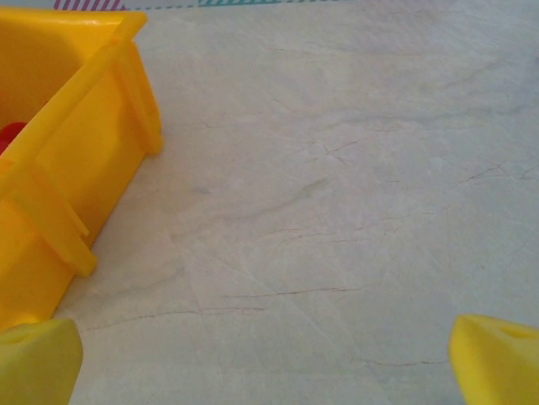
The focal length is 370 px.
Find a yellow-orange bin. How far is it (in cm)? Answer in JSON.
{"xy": [65, 139], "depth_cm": 16.1}
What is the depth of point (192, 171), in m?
0.231
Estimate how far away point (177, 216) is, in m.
0.210
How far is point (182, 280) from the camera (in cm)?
18.4
